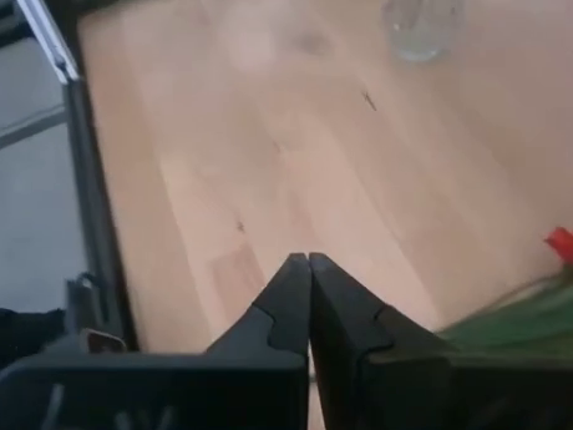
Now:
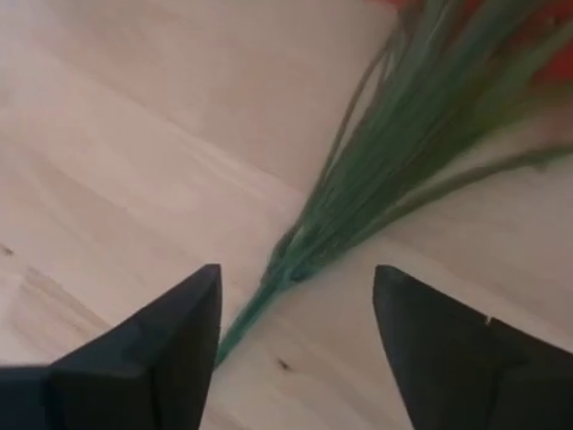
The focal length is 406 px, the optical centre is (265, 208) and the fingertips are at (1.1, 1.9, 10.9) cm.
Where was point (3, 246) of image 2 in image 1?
[240, 222]
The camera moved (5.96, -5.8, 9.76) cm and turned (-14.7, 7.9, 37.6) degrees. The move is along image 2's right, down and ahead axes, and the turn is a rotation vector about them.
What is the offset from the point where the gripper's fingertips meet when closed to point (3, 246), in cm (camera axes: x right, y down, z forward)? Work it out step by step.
Match in image 1: (240, 222)
Lens distortion: small
Without the rotation = (240, 222) rotated by (14.7, -7.9, -37.6) degrees = (166, 154)
Shift in x = 166 − 3 = 163 px
Pixels from centre = 166 − 265 = -99 px
Depth = (focal length × move right − pixels from centre × move ahead) ÷ shift = (406 × 5.96 − (-99) × 9.76) ÷ 163 = (2419.76 − (-966.24)) ÷ 163 = 3386 ÷ 163 = 20.8 cm
Right of the camera ≈ -13.6 cm
Down from the camera ≈ 2.0 cm
Offset = (right, down, depth) − fingertips = (-13.6, 2.0, 20.8) − (1.1, 1.9, 10.9) = (-14.7, 0.1, 9.9) cm
Between the fingers? no
